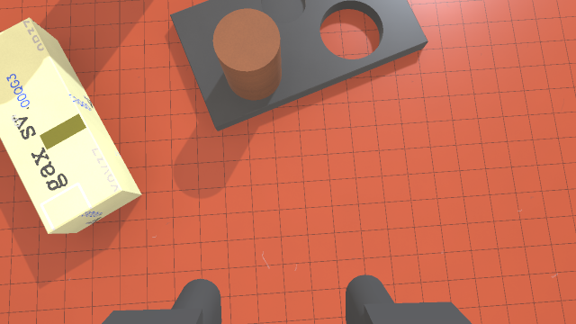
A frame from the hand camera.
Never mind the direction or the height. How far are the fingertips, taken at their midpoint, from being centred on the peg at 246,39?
approximately 122mm

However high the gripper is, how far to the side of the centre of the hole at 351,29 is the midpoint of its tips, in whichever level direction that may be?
approximately 156mm

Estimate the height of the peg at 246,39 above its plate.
approximately 46mm

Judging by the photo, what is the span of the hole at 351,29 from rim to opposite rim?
approximately 41mm

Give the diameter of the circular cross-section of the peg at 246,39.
approximately 35mm

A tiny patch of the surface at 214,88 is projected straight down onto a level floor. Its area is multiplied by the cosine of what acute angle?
approximately 0 degrees

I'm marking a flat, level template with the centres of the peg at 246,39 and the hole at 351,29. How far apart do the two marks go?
approximately 69mm

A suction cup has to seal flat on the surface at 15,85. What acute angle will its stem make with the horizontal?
approximately 90 degrees

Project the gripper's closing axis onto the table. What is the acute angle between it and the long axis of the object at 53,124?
approximately 60 degrees

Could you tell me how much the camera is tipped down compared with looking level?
approximately 81 degrees

